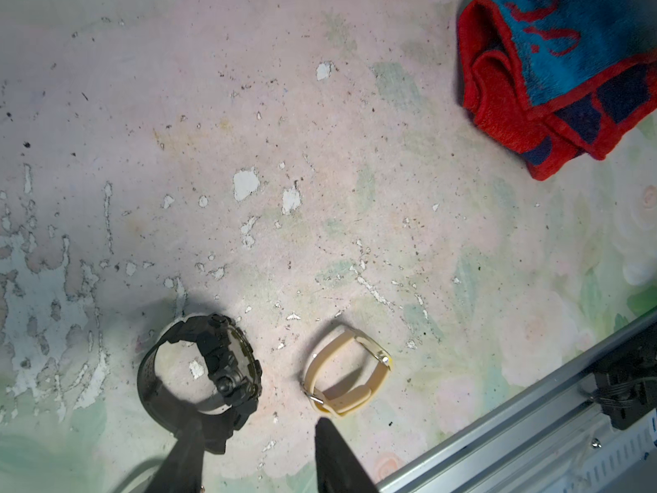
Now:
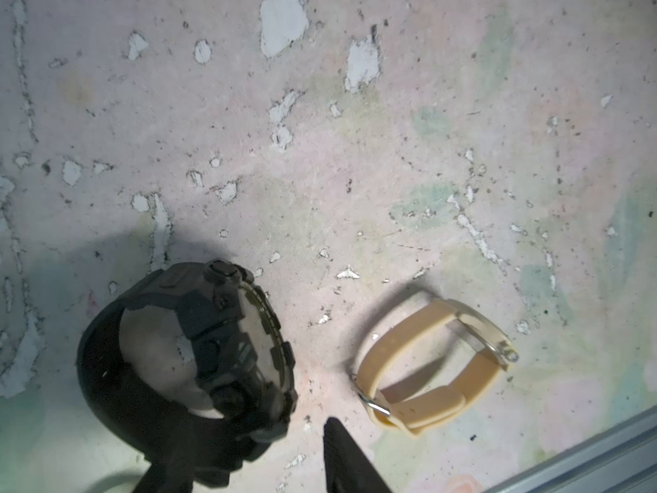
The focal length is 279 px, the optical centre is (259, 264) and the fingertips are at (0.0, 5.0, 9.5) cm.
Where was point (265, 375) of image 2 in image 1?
[243, 373]
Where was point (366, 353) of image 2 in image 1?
[309, 366]
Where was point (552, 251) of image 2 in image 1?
[421, 295]
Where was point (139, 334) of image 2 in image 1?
[166, 362]
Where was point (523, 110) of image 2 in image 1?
[387, 216]
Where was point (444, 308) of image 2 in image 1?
[350, 334]
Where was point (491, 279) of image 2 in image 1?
[384, 314]
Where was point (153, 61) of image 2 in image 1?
[177, 208]
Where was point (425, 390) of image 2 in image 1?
[351, 389]
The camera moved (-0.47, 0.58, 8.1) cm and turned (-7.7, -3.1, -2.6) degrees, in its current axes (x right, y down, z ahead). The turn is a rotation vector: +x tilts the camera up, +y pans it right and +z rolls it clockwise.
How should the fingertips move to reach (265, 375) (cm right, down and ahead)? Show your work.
Match in image 1: (243, 373)
Lens distortion: small, but non-square pixels can throw off triangulation
Depth: about 8.1 cm
Right of the camera: about 0.2 cm
Down from the camera: about 3.0 cm
Offset = (right, down, depth) - fingertips = (0.2, 3.0, 8.1) - (0.0, 5.0, 9.5) = (0.2, -2.0, -1.4) cm
If I closed now, would that point be between the fingertips? no
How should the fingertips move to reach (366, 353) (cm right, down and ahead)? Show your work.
Match in image 1: (309, 366)
Lens distortion: small
Corrected for the turn = (309, 366) rotated by (7.7, 3.1, 2.6) degrees = (319, 328)
Disparity in x = 319 - 366 = -47 px
Pixels from centre = 319 - 259 = 60 px
Depth = (focal length * move right - pixels from centre * move ahead) / disparity = (279 * (-0.47) - 60 * 8.1) / (-47) = (-131.13 - 486) / (-47) = -617.13 / (-47) = 13.1 cm
Right of the camera: about 5.0 cm
Down from the camera: about 3.9 cm
Offset = (right, down, depth) - fingertips = (5.0, 3.9, 13.1) - (0.0, 5.0, 9.5) = (5.0, -1.1, 3.6) cm
If I closed now, would that point be between the fingertips? no
